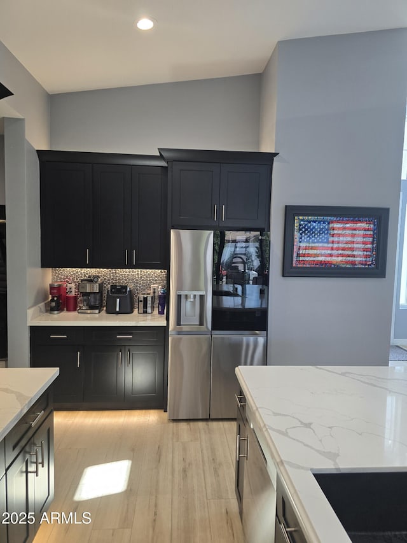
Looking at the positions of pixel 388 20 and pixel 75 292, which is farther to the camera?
pixel 75 292

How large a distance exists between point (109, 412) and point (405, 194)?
5325 millimetres

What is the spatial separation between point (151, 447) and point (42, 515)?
44.4 inches

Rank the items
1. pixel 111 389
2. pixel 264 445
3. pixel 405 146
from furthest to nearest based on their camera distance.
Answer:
pixel 405 146 > pixel 111 389 > pixel 264 445

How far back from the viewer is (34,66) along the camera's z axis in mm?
3326

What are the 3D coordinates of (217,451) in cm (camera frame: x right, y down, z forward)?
(11, 142, 304)

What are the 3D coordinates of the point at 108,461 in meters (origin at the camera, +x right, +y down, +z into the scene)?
(-0.70, 1.40, 2.84)

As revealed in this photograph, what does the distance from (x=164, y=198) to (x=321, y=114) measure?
5.44 feet

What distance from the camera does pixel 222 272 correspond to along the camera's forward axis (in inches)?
134

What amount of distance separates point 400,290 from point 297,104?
13.4 ft

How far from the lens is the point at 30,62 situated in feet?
10.6

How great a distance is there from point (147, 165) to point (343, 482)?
3202 mm

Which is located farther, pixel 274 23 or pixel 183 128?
pixel 183 128

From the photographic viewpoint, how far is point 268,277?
3475 mm

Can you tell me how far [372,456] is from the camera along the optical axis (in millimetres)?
1306

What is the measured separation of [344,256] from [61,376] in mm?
2885

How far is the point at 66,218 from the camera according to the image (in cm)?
378

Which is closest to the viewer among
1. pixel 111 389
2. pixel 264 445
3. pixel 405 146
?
pixel 264 445

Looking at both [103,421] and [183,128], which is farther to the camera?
[183,128]

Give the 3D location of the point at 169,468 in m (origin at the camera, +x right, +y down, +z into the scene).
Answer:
(-0.25, 1.42, 2.79)

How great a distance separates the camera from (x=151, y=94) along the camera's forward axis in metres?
4.10

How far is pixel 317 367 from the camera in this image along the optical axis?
2.22 meters

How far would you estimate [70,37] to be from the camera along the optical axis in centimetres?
292
